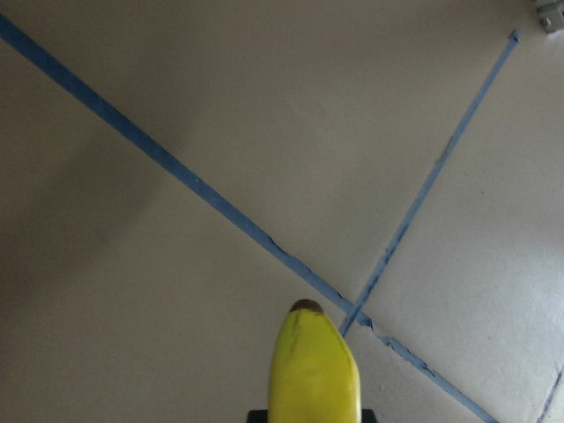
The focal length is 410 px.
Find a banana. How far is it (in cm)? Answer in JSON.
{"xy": [314, 387], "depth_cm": 13.6}
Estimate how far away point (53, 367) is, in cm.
25.4
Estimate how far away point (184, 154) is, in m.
0.277
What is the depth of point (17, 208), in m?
0.234
